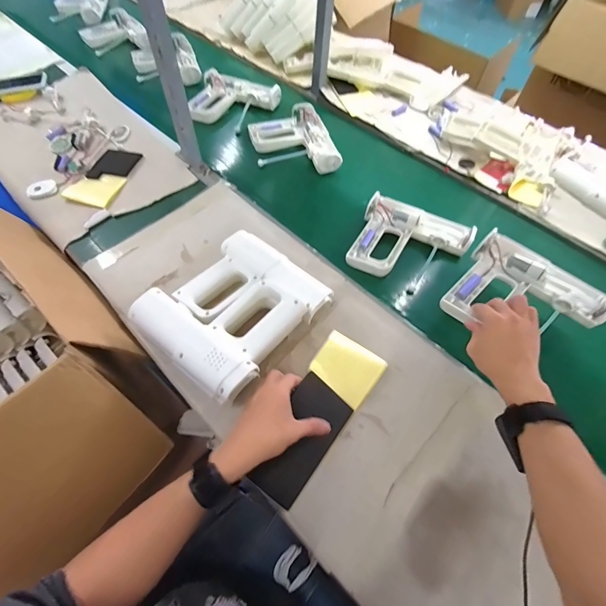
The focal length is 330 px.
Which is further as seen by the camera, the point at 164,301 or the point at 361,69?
the point at 361,69

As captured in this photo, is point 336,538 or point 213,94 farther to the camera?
point 213,94

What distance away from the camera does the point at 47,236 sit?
68.6 cm

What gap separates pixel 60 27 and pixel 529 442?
177.4cm

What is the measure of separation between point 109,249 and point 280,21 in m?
0.881

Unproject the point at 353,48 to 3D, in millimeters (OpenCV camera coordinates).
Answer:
(152, -770, 1009)

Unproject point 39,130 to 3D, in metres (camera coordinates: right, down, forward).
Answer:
(-0.679, -0.444, 0.860)

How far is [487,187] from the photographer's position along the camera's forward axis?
76.3 centimetres

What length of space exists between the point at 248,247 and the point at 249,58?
0.845 m

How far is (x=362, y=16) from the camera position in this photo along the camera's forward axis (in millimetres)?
1211

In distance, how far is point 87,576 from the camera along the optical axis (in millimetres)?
328

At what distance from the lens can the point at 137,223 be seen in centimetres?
69.4

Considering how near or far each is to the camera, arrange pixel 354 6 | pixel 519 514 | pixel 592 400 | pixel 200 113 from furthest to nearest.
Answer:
pixel 354 6 → pixel 592 400 → pixel 200 113 → pixel 519 514

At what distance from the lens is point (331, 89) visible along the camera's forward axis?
37.31 inches

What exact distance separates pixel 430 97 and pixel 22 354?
1.136 meters

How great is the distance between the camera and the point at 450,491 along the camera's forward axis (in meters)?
0.444

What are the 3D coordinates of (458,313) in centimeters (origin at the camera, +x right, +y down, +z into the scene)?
(24.5, 1.6, 52.4)

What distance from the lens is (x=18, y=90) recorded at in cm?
90.8

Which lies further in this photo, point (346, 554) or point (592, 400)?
point (592, 400)

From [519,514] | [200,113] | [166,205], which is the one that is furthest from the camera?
[200,113]

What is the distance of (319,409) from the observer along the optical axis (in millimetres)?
475

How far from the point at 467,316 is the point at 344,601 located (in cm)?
47.4

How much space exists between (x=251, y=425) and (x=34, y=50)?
1.366m
